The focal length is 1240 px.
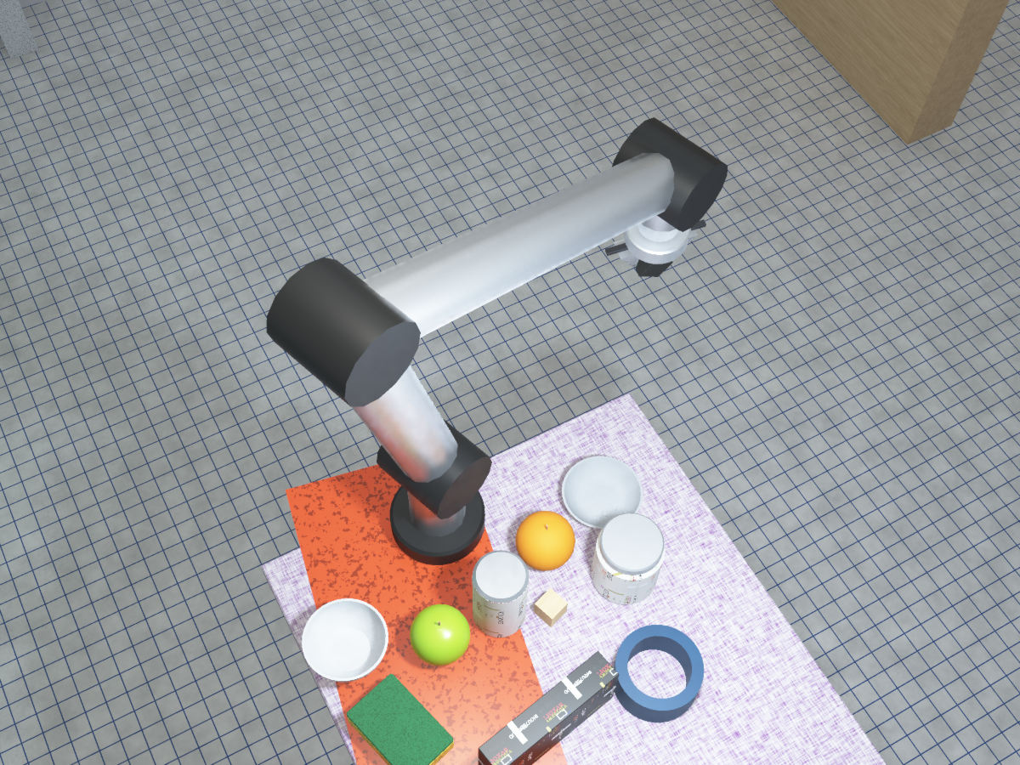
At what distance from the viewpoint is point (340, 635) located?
1514 millimetres

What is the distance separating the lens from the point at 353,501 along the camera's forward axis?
1615 millimetres

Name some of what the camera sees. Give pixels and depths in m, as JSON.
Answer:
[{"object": "can", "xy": [500, 593], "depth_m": 1.422}, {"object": "cube", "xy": [550, 607], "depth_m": 1.513}]

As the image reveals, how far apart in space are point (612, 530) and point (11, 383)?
67.22 inches

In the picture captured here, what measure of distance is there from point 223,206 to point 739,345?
126.0 centimetres

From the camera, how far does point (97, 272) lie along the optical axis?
9.333 feet

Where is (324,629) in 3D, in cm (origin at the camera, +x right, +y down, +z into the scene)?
(-22.7, 30.1, 150.8)

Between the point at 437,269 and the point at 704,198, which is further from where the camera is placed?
the point at 704,198

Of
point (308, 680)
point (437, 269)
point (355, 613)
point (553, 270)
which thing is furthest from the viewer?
point (553, 270)

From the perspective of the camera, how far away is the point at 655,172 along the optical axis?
1.365 meters

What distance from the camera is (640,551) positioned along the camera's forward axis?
4.835 feet

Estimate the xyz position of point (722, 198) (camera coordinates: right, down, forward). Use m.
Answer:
(0.515, -0.447, 3.003)

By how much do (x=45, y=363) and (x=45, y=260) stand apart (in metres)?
0.287

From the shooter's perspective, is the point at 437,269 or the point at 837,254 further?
the point at 837,254

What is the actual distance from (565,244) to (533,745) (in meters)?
0.554

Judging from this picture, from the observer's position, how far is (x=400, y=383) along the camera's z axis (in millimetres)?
1169

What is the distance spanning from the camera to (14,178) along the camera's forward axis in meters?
2.987

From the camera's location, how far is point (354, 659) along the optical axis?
149.9cm
